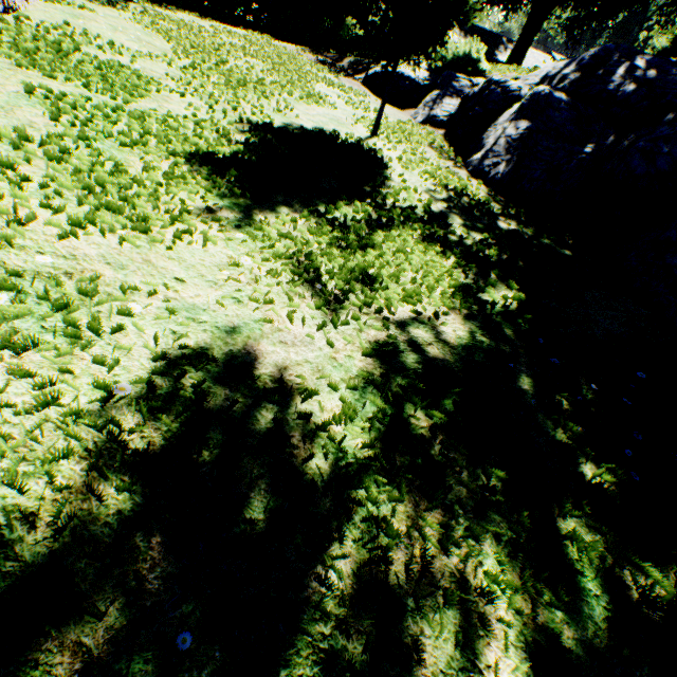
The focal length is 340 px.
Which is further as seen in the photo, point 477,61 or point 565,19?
point 565,19

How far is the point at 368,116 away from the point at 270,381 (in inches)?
372

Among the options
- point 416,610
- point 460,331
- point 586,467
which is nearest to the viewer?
point 416,610

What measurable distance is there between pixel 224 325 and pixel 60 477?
126 cm

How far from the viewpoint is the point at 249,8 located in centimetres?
2066

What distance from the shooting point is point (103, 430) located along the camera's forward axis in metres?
1.58

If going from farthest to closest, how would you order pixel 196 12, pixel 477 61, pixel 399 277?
pixel 196 12 > pixel 477 61 > pixel 399 277

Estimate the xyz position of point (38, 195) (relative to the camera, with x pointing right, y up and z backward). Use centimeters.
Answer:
(-225, 108, -254)

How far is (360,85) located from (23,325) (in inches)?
598

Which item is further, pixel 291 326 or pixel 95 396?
pixel 291 326

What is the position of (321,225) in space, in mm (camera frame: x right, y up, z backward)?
(-203, 1309, -3934)

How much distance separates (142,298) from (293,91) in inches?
344

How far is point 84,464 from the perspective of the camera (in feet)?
4.91

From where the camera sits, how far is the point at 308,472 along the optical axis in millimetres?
1866

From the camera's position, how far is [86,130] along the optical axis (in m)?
3.64

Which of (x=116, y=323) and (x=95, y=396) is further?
(x=116, y=323)

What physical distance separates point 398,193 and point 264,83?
5.78 metres

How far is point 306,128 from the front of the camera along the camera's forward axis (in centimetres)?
650

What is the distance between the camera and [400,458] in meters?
2.09

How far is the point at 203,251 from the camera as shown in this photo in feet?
9.62

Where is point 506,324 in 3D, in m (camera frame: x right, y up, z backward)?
(1.76, 0.15, -3.55)

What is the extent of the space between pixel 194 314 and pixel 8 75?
4.77m

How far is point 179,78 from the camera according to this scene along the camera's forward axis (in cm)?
680
